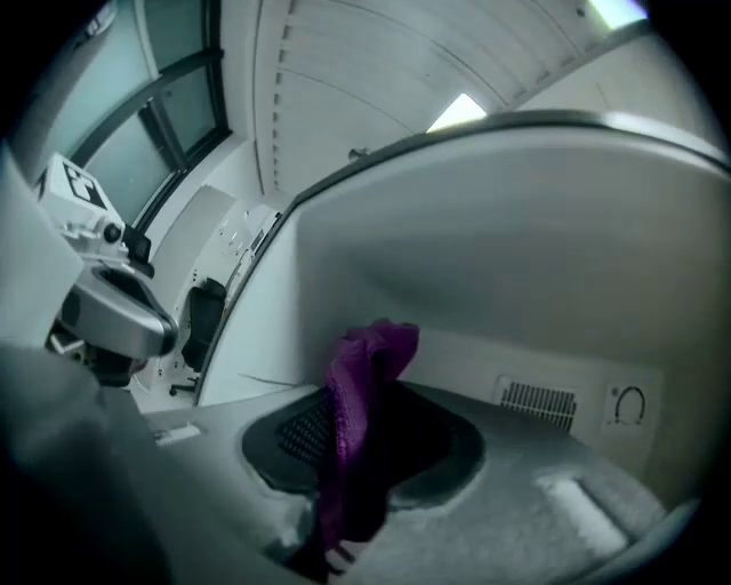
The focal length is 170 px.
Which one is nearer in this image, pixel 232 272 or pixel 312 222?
pixel 312 222

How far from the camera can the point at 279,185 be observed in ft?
7.843

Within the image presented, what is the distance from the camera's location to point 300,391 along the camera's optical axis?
2.95 inches

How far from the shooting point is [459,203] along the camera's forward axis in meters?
0.056

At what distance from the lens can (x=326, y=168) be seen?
1853 millimetres

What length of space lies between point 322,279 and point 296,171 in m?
2.740

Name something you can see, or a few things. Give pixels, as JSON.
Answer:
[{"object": "purple cloth", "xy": [360, 399]}]

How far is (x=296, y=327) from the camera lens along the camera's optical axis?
106 millimetres

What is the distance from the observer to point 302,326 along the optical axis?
109 mm

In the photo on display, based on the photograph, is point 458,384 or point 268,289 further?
point 458,384

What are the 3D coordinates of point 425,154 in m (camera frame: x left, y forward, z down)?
(-0.020, 0.047, -0.047)

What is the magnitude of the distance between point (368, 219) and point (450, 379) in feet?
0.625

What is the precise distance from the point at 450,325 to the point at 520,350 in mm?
84

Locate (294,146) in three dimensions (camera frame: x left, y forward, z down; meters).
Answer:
(0.893, 1.628, -1.803)

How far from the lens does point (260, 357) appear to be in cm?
9.1

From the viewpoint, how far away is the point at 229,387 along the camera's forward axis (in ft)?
0.253

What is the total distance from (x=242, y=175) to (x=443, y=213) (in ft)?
8.807

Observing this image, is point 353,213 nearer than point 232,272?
Yes
